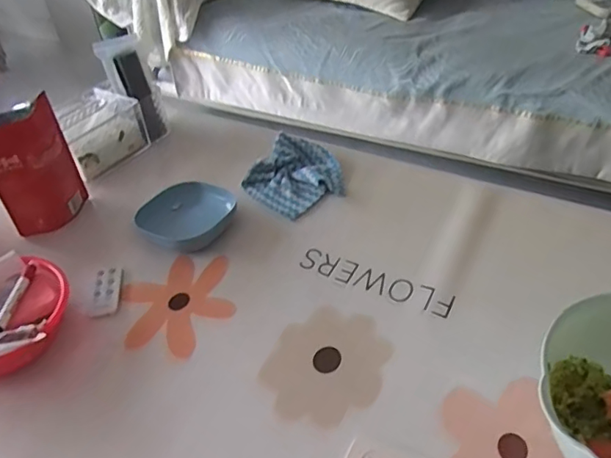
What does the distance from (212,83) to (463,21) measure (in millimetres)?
762

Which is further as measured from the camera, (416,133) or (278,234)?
(416,133)

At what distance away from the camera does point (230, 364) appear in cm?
62.8

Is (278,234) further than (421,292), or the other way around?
(278,234)

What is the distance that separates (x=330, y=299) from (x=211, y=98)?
1.175 meters

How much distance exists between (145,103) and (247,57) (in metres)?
0.642

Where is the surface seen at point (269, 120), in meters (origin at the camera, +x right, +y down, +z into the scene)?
(-0.113, -0.346, 1.698)

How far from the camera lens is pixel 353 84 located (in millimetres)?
1422

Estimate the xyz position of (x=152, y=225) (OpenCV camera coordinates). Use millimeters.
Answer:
(-227, -5, 792)

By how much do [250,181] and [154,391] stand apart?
37.6 centimetres

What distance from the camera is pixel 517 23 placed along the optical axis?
4.505 ft

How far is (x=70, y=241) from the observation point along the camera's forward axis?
2.892 feet

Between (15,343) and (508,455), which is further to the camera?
(15,343)

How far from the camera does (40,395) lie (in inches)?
26.03

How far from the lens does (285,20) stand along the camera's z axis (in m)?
1.508

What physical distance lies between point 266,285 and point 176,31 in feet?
3.675

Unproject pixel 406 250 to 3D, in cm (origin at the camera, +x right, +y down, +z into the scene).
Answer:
(14.0, 3.0, 73.1)

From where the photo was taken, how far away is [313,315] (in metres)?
0.667

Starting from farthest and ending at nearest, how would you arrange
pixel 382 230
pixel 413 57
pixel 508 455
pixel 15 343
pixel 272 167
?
pixel 413 57, pixel 272 167, pixel 382 230, pixel 15 343, pixel 508 455

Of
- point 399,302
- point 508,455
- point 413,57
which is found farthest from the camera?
point 413,57

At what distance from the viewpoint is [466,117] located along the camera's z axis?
4.398 feet

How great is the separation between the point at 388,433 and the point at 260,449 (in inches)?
5.26

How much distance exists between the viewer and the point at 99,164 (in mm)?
928
